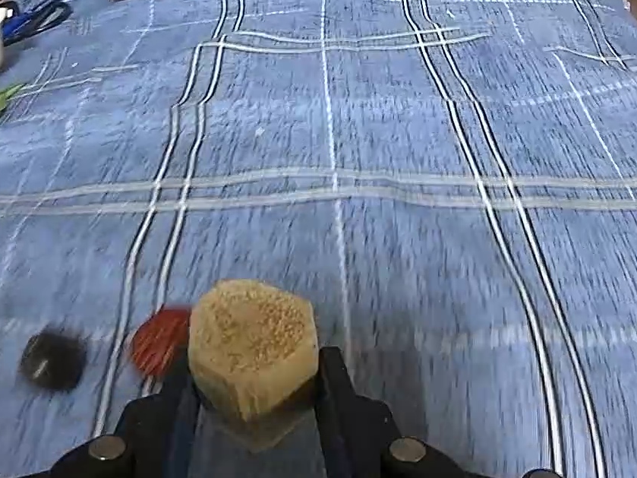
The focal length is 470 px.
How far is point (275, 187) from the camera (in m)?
0.20
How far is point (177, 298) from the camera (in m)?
0.17
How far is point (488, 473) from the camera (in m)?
0.11
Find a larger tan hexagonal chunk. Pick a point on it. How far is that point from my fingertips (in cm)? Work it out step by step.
Where the fingertips would meet: at (256, 373), depth ~ 12.9 cm
Larger tan hexagonal chunk: at (253, 363), depth ~ 8.9 cm
Ahead = object depth - fingertip depth = 8.9 - 12.9 = -4.0 cm
Right of the fingertips ~ -0.1 cm
Down from the fingertips ~ -1.3 cm
Distance = sqrt(ahead**2 + right**2 + down**2) = sqrt((-4.0)**2 + (-0.1)**2 + (-1.3)**2) = 4.2 cm
